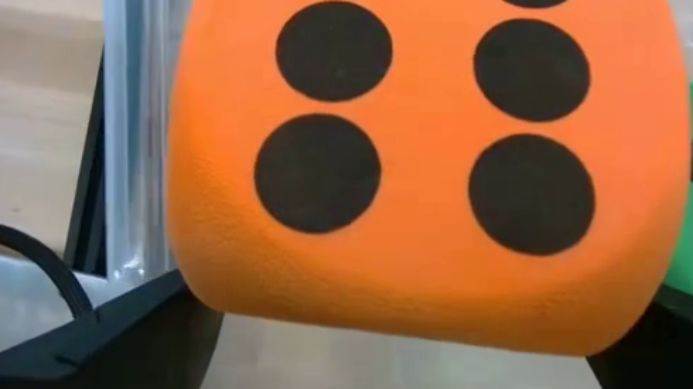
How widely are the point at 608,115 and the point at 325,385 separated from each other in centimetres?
22.2

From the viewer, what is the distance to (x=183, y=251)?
0.067 meters

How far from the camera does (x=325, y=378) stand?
247 millimetres

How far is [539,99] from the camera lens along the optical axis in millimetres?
63

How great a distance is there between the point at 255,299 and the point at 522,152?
1.68 inches

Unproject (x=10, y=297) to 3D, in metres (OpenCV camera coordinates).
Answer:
(-0.187, 0.057, 0.256)

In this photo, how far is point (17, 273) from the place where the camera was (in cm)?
25.6

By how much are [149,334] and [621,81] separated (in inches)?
3.18

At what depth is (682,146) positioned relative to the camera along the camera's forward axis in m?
0.062

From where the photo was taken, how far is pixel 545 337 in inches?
2.50

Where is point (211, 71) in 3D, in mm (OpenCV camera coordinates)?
(-19, -18, 65)

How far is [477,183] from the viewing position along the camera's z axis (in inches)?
2.41

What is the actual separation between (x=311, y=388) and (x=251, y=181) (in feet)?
0.700

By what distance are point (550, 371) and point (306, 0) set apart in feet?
0.761

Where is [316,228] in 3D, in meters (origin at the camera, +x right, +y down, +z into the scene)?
(-0.004, 0.005, 0.061)

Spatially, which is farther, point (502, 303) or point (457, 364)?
point (457, 364)

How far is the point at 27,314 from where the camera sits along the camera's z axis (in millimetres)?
255

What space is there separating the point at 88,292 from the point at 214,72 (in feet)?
0.703

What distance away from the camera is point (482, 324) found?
0.062 metres
